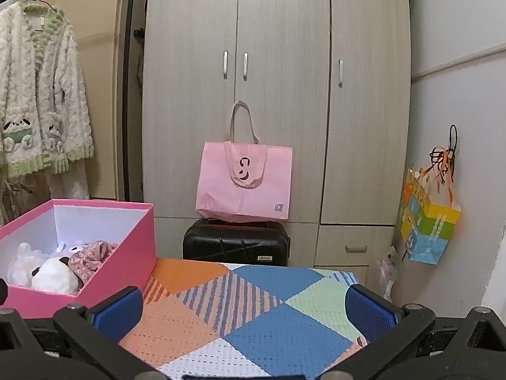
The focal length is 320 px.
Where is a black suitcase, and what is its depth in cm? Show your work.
Pixel: (208, 240)
Endpoints: (184, 238), (289, 244)
Size in pixels = sqrt((289 - 184)^2 + (244 - 238)^2) = 105 px
True size: about 35.4 cm
Depth = focal length * true size / size in pixels = 320 * 35.4 / 105 = 107.9 cm
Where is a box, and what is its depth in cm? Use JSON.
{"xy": [70, 221], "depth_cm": 51.6}
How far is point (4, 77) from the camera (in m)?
0.742
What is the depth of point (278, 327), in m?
0.395
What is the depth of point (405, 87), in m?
1.067
